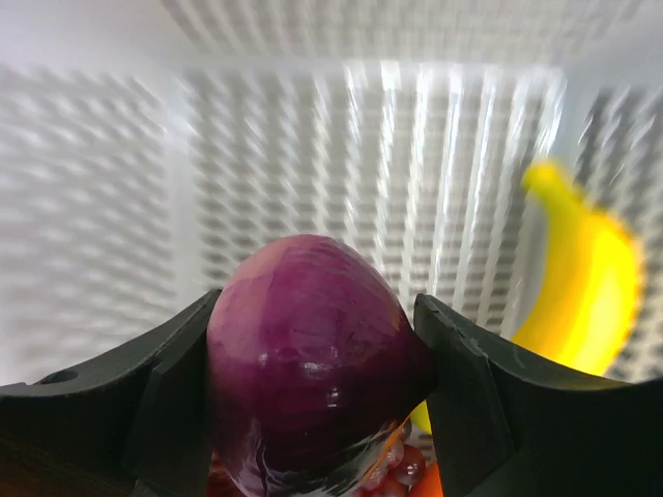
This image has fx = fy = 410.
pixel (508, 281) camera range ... 22.6 cm
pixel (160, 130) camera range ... 19.6 cm
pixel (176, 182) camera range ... 20.5 cm
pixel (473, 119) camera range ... 19.8 cm
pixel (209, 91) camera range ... 19.2 cm
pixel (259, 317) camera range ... 8.8 cm
